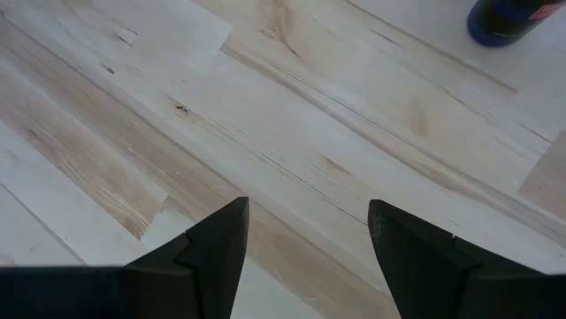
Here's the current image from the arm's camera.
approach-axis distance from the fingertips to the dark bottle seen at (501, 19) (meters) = 0.073
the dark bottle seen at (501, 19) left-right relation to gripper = right
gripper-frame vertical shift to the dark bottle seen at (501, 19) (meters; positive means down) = -0.073
